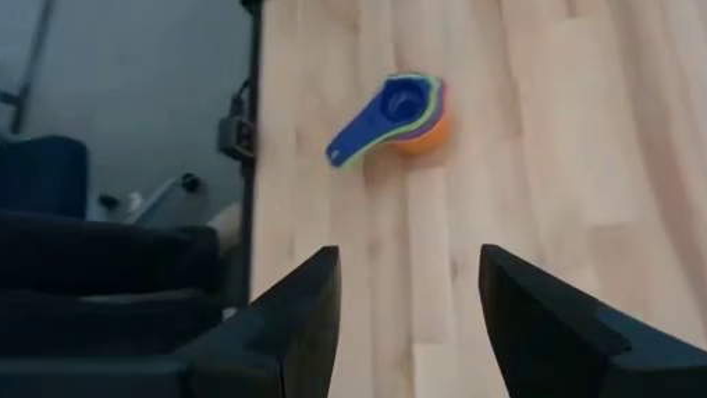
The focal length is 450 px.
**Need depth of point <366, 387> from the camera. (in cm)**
47.4 centimetres

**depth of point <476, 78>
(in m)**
0.523 metres

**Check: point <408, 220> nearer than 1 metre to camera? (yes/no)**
yes

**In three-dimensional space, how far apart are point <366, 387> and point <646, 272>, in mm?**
297 millimetres

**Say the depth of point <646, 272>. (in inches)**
16.3 inches

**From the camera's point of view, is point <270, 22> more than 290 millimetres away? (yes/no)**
yes

